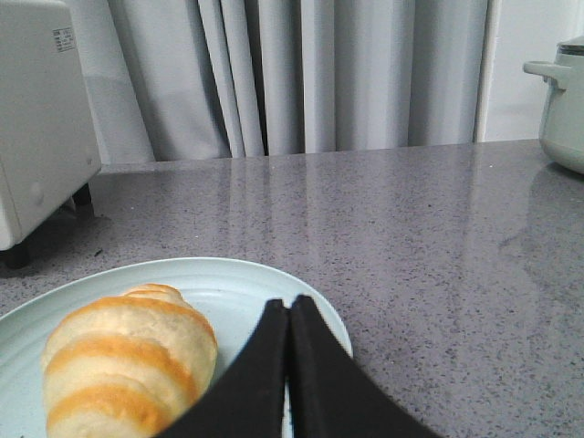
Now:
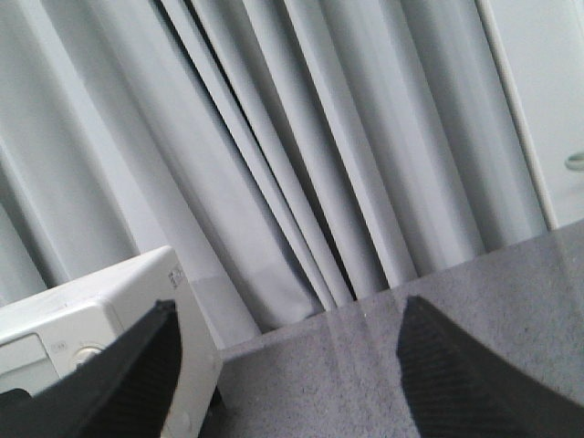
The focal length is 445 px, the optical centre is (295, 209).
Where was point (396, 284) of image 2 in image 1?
[312, 150]
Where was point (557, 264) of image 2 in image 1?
[473, 166]
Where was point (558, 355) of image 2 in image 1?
[453, 229]
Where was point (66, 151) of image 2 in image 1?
out of view
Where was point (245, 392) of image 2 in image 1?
[119, 201]
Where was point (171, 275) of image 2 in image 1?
[57, 33]
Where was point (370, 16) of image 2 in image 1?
out of view
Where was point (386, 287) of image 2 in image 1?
[301, 154]
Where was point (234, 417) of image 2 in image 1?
[99, 217]
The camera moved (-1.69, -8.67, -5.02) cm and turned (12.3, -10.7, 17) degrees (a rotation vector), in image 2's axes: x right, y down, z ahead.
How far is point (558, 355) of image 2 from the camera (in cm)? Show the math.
Match in image 1: (453, 229)
Lens distortion: small
Corrected for the turn = (453, 229) rotated by (-12.3, 10.7, -17) degrees = (572, 266)
Disparity in y = 266 − 355 = -89 px
Pixels from centre = 266 − 209 = 57 px
Depth = (focal length × move down − pixels from centre × move ahead) ÷ disparity = (445 × (-8.67) − 57 × (-5.02)) ÷ (-89) = (-3858.15 − (-286.14)) ÷ (-89) = -3572.01 ÷ (-89) = 40.1 cm
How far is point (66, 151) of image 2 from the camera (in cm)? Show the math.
Match in image 1: out of view, so can't triangulate
Depth ≈ 73.7 cm
